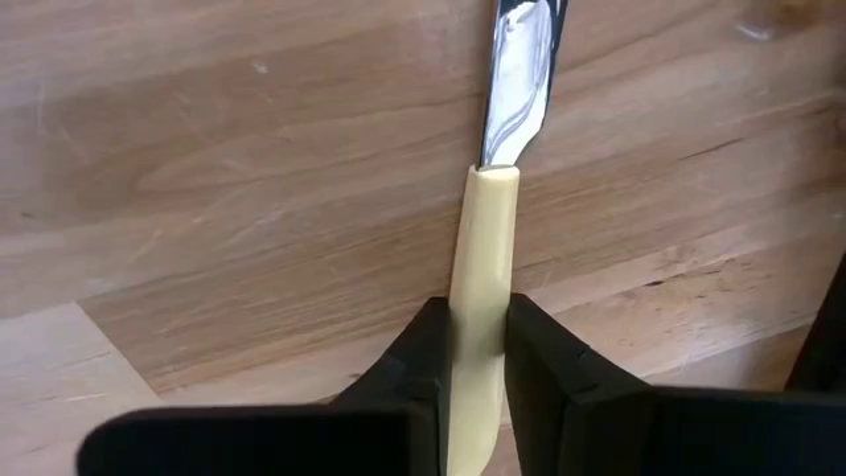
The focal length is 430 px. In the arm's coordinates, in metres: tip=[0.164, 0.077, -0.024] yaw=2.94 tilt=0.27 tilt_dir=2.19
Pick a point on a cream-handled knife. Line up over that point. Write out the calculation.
Cream-handled knife: at (481, 286)
Going straight down, the gripper lands at: (473, 310)
Gap right in the picture ≈ -0.003 m
Gap up in the picture ≈ 0.019 m
Picture right, in the arm's axes = (cos(yaw), sin(yaw)) = (cos(2.94), sin(2.94)) = (-0.980, 0.200)
Picture up, in the arm's axes = (-sin(yaw), cos(yaw)) = (-0.200, -0.980)
Move = gap right × picture right + gap up × picture up = -0.003 × (-0.980, 0.200) + 0.019 × (-0.200, -0.980) = (-0.001, -0.019) m
Target = tip + move = (0.164, 0.077) + (-0.001, -0.019) = (0.163, 0.058) m
Length of the move = √((-0.001)² + (-0.019)²) = 0.019 m
Lined up to begin with (within 0.02 m)? 0.019 < 0.02, so yes
